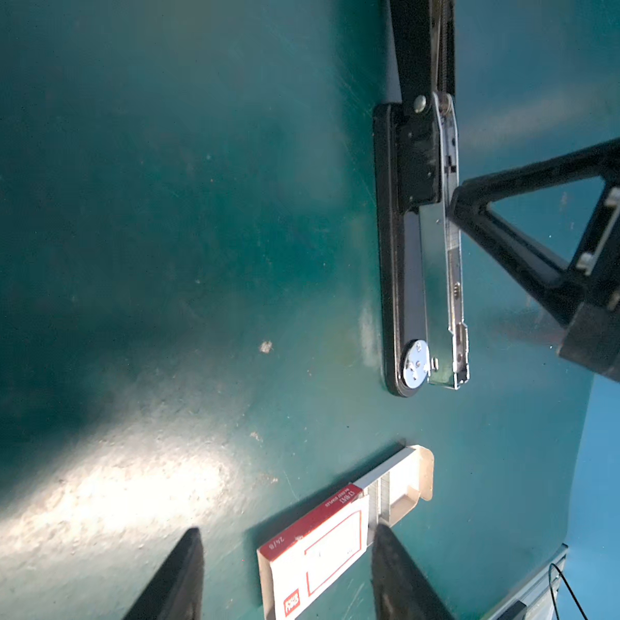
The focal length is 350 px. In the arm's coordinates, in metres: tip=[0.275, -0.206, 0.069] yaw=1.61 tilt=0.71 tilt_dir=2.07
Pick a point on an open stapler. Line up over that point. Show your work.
Open stapler: pixel (423, 257)
Spot straight below the gripper: (193, 444)
Gap right in the picture ~ 0.121 m
Gap up in the picture ~ 0.070 m
Picture right, in the arm's axes = (cos(yaw), sin(yaw)) = (cos(1.61), sin(1.61)) = (-0.039, 0.999)
Picture up, in the arm's axes = (-sin(yaw), cos(yaw)) = (-0.999, -0.039)
Move = gap right * picture right + gap up * picture up = 0.121 * (-0.039, 0.999) + 0.070 * (-0.999, -0.039) = (-0.075, 0.118) m
New position = tip + move = (0.275, -0.206) + (-0.075, 0.118) = (0.200, -0.088) m
Distance to move = sqrt((-0.075)**2 + 0.118**2) = 0.140 m
Lined up to begin with (within 0.02 m)? 0.140 >= 0.02, so no
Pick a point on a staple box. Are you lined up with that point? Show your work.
Staple box: pixel (313, 548)
Spot straight below the gripper: (193, 444)
Gap right in the picture ~ 0.056 m
Gap up in the picture ~ -0.064 m
Picture right, in the arm's axes = (cos(yaw), sin(yaw)) = (cos(1.61), sin(1.61)) = (-0.039, 0.999)
Picture up, in the arm's axes = (-sin(yaw), cos(yaw)) = (-0.999, -0.039)
Move = gap right * picture right + gap up * picture up = 0.056 * (-0.039, 0.999) + (-0.064) * (-0.999, -0.039) = (0.062, 0.058) m
New position = tip + move = (0.275, -0.206) + (0.062, 0.058) = (0.337, -0.148) m
Distance to move = sqrt(0.062**2 + 0.058**2) = 0.085 m
Lined up (within 0.02 m)? 0.085 >= 0.02, so no
